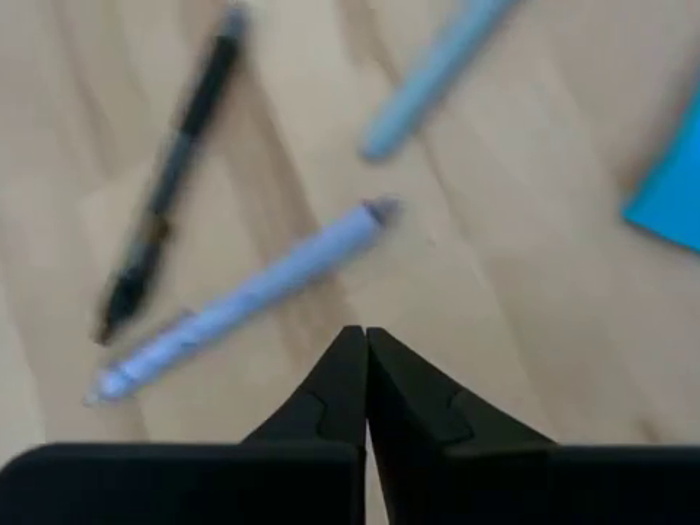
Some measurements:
[request] Is the distance from the camera to point (131, 209) greater than the distance to point (489, 280)?
A) No
B) Yes
[reply] B
[request] Depth of point (444, 290) from the viewer?
A) 652 mm
B) 324 mm
C) 161 mm
[reply] C
[request] How far is point (585, 499) from where the picture was taken?
A) 36 mm
B) 79 mm
[reply] A
[request] Checking: how far is point (244, 328) from my camera right now?
A) 175 mm
B) 89 mm
[reply] A
[request] Is point (317, 89) more distant from the camera than 100 mm?
A) Yes
B) No
[reply] A
[request] how about point (346, 137), is it farther than 400 mm from the camera
A) No
B) Yes
[reply] A
